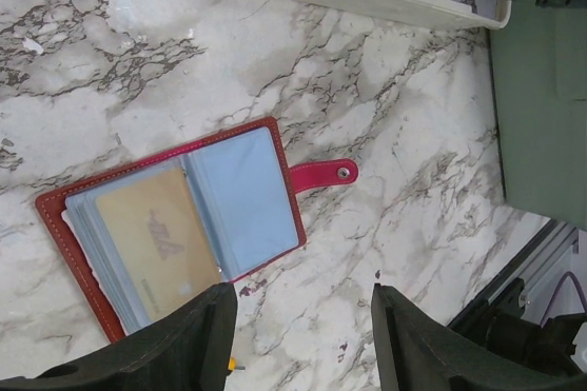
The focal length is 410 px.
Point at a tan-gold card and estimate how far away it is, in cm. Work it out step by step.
Position in the image: (151, 218)
Endpoints: (123, 260), (201, 228)
Size in pixels = √((201 - 123)² + (260 - 228)²) = 84 px
Actual size ≈ 5.1 cm
Depth = focal length · actual size / size in pixels = 410 · 5.1 / 84 = 24.9 cm
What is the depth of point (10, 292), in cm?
21.9
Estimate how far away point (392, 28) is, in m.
0.362
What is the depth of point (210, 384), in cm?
11.4
